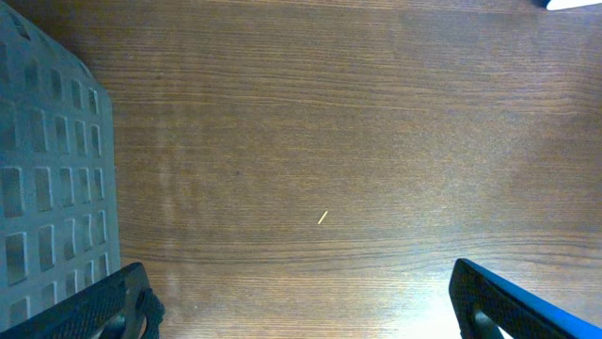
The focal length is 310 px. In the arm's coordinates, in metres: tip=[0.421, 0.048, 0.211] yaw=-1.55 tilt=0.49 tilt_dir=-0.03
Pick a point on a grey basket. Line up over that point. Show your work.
Grey basket: pixel (59, 236)
Going straight down, the gripper lands at: (296, 209)
Offset right in the image ≈ -0.170 m
Offset up in the image ≈ -0.011 m
Image right, in the arm's axes = (cos(yaw), sin(yaw)) = (cos(-1.55), sin(-1.55)) = (0.021, -1.000)
Image up, in the arm's axes = (-sin(yaw), cos(yaw)) = (1.000, 0.021)
Move = offset right × image right + offset up × image up = -0.170 × (0.021, -1.000) + (-0.011) × (1.000, 0.021) = (-0.015, 0.170) m
New position = tip + move = (0.421, 0.048) + (-0.015, 0.170) = (0.406, 0.218) m
Length of the move = √((-0.015)² + 0.170²) = 0.171 m
Lined up to begin with (within 0.02 m)? 0.171 ≥ 0.02, so no
